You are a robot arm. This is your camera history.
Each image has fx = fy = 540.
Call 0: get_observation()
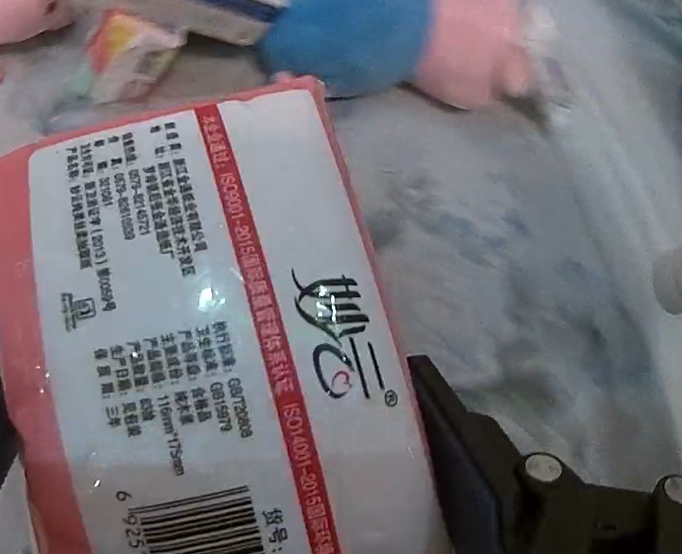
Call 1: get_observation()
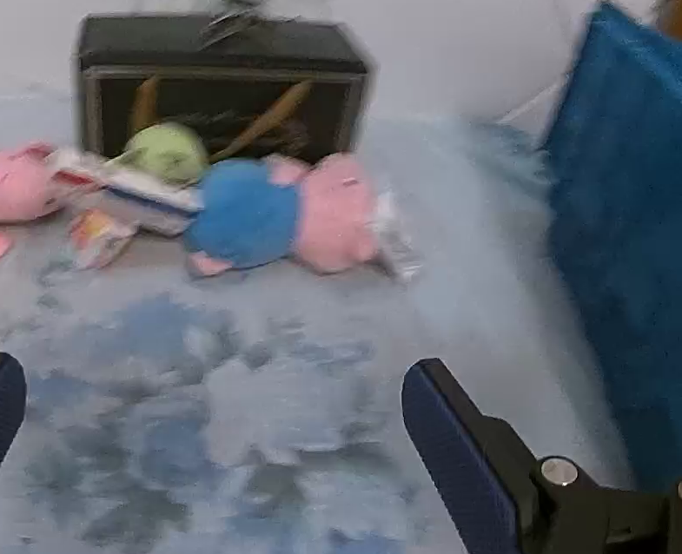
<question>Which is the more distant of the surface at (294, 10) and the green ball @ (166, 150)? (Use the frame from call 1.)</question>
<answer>the surface at (294, 10)</answer>
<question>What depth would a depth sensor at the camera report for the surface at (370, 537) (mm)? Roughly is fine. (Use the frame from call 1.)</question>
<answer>359 mm</answer>
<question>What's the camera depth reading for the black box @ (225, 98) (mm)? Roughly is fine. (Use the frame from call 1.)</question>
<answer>454 mm</answer>
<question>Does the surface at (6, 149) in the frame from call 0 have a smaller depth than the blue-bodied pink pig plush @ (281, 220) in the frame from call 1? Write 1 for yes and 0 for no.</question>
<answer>1</answer>
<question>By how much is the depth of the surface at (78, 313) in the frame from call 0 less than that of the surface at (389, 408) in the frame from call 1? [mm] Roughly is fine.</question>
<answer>352 mm</answer>
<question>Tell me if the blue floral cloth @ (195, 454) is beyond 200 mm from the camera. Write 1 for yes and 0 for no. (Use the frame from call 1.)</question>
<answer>1</answer>
